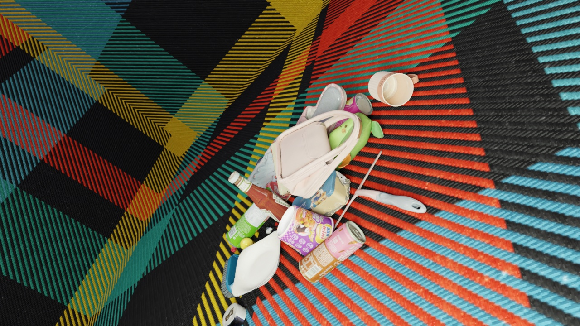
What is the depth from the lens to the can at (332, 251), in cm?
85.9
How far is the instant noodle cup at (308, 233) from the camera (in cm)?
94.7
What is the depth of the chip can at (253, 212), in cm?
127.1
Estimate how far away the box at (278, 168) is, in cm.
121.3
